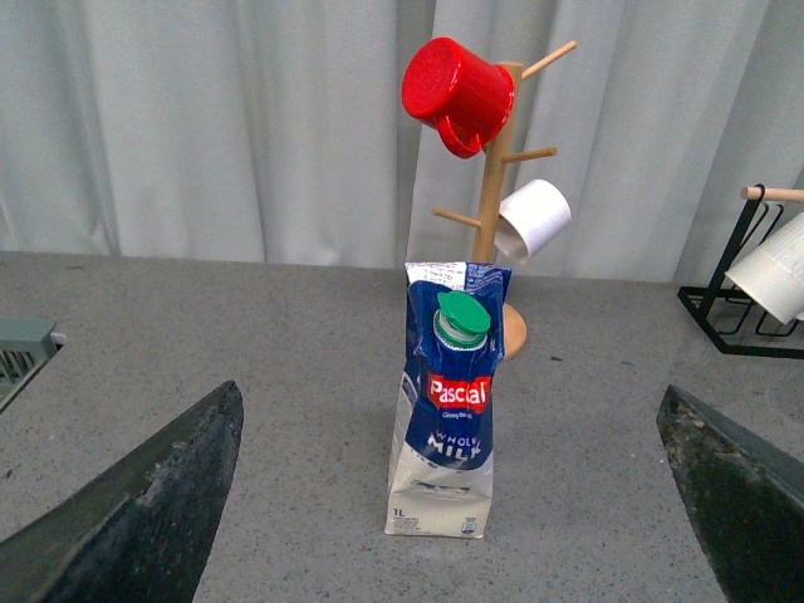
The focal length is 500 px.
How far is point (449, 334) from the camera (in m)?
0.277
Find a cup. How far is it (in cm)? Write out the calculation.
Pixel: (456, 93)
Edges: (415, 54), (499, 130)
Apparent size = sqrt((499 - 415)**2 + (130 - 54)**2) = 113 px
True size ~ 9.2 cm
Depth = focal length * true size / apparent size = 500 * 9.2 / 113 = 40.7 cm
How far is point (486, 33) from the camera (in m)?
0.548
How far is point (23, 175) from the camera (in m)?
0.641
